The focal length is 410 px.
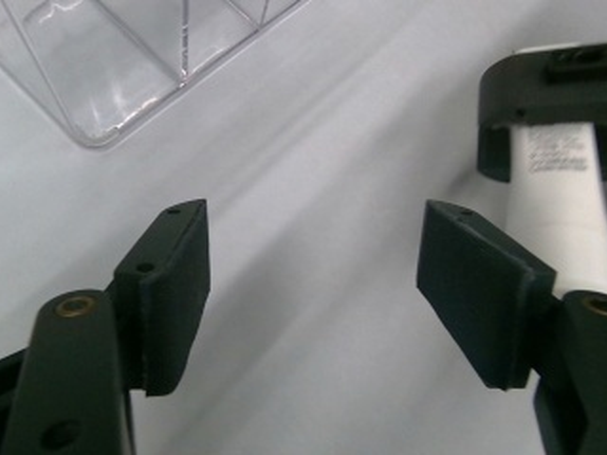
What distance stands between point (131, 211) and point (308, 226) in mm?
63

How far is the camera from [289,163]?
0.16m

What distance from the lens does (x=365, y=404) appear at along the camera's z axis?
0.14 meters

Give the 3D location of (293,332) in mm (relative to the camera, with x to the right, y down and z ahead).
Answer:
(-4, 36, 142)

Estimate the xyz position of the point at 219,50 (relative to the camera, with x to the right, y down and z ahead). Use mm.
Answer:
(-34, -71, 161)

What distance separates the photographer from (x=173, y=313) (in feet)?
0.25

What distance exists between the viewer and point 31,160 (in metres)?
0.13

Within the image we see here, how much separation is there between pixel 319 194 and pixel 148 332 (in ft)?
0.32

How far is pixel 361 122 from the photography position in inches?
6.80

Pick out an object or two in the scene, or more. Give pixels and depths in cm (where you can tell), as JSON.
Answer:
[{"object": "clear organizer", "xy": [122, 65]}, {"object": "white tube", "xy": [562, 201], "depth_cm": 11.0}]

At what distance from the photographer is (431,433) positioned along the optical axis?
0.15 metres

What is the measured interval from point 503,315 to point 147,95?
13.4 centimetres

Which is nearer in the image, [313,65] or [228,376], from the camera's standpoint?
[228,376]

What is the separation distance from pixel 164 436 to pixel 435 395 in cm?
9.5

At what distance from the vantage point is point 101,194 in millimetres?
136

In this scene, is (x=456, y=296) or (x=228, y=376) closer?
(x=456, y=296)

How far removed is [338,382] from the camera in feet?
0.47

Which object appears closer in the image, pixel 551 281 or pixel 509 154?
pixel 551 281
